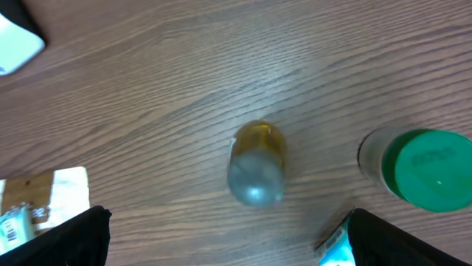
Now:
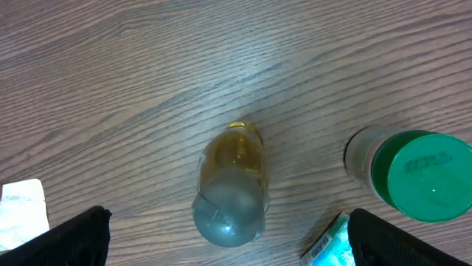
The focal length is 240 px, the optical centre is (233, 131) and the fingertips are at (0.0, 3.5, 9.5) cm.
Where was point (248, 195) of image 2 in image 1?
[273, 165]
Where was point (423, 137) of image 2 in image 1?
[428, 133]
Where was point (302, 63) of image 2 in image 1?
[319, 69]
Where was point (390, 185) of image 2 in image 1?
[398, 177]
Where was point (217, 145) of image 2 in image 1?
[246, 130]
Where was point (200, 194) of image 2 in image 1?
[232, 162]
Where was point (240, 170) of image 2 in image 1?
[264, 149]
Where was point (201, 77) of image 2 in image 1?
[228, 81]
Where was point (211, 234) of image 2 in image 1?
[242, 196]
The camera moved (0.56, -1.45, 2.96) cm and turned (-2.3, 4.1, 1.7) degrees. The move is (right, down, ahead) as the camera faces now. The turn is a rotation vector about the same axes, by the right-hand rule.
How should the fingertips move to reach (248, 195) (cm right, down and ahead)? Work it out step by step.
Same point in image 1: (273, 165)
Lens distortion: small
With the camera's turn undone = (273, 165) rotated by (2.3, -4.1, -1.7) degrees = (256, 154)
Parallax in y = 154 − 195 = -41 px
Pixels from centre = 154 − 131 = 23 px
Depth = (focal length × move down − pixels from centre × move ahead) / parallax = (240 × (-1.45) − 23 × 2.96) / (-41) = (-348 − 68.08) / (-41) = -416.08 / (-41) = 10.1 cm
Right of the camera = (x − centre x) × depth / focal length = (248 − 233) × 10.1 / 240 = 0.6 cm
Down from the camera = (y − centre y) × depth / focal length = (195 − 131) × 10.1 / 240 = 2.7 cm
Offset = (right, down, depth) − fingertips = (0.6, 2.7, 10.1) − (0.0, 3.5, 9.5) = (0.6, -0.8, 0.6) cm
If I closed now, would that point be between the fingertips? maybe
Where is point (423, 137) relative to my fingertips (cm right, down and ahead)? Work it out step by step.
Same point in image 1: (428, 133)
Lens distortion: small
With the camera's turn undone = (428, 133) rotated by (2.3, -4.1, -1.7) degrees = (401, 118)
Parallax in x = 401 − 423 = -22 px
Pixels from centre = 401 − 233 = 168 px
Depth = (focal length × move right − pixels from centre × move ahead) / parallax = (240 × 0.56 − 168 × 2.96) / (-22) = (134.4 − 497.28) / (-22) = -362.88 / (-22) = 16.5 cm
Right of the camera = (x − centre x) × depth / focal length = (423 − 233) × 16.5 / 240 = 13.1 cm
Down from the camera = (y − centre y) × depth / focal length = (137 − 131) × 16.5 / 240 = 0.4 cm
Offset = (right, down, depth) − fingertips = (13.1, 0.4, 16.5) − (0.0, 3.5, 9.5) = (13.1, -3.1, 7.0) cm
If I closed now, would that point be between the fingertips? no
